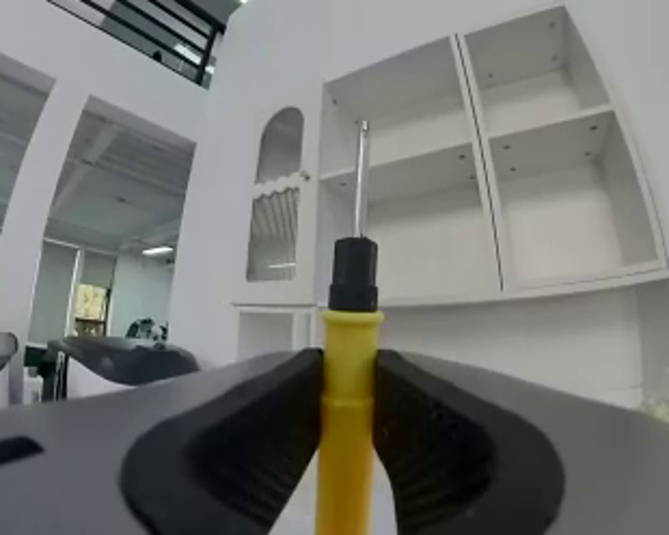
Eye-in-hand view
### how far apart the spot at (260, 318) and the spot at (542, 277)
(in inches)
Taking depth into account, the spot at (260, 318) and the spot at (542, 277) are 30.1 inches apart.

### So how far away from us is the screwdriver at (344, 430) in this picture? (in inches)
Measured from the camera, the screwdriver at (344, 430) is 4.6 inches away.

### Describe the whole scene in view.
A gripper with black fingers holds a yellow-handled screwdriver upright, its metal shaft pointing up. Behind it is a white wall with empty white shelving and a small cabinet door with an arched panel. On the left, openings in the wall look through to another room with a lit ceiling light.

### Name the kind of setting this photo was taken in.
An indoor room with white walls

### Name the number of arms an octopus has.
Eight arms

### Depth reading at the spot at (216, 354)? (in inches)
The distance from the camera to the spot at (216, 354) is 57.7 inches.

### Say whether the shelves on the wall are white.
Yes, the shelves on the wall are white.

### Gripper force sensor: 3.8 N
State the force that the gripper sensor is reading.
3.8 N

